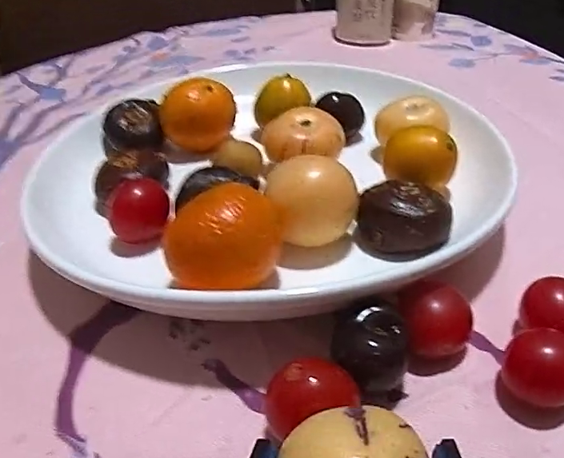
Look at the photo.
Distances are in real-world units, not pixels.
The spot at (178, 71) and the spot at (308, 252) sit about 340 millimeters from each other.
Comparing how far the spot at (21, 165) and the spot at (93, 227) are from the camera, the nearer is the spot at (93, 227).
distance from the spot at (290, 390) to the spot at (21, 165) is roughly 302 millimeters
